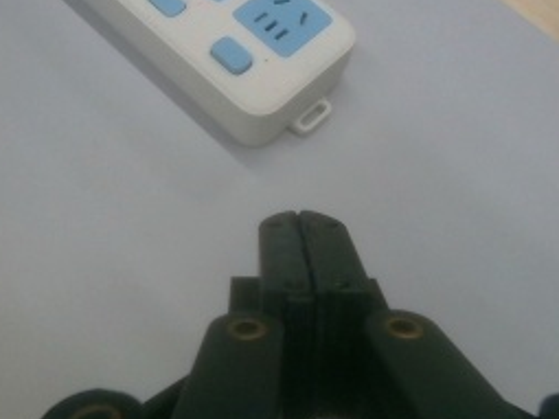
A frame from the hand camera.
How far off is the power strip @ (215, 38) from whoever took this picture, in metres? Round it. 0.21
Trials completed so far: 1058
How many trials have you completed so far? I have completed 1058 trials so far.
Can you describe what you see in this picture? My closed black gripper points toward a white power strip with blue switches and sockets, lying on a pale surface.
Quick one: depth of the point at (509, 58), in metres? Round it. 0.27
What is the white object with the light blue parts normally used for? It is normally used to plug in and power several electrical devices from one outlet.
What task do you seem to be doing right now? I seem to be moving my closed gripper near a power strip, perhaps to press a switch on it.
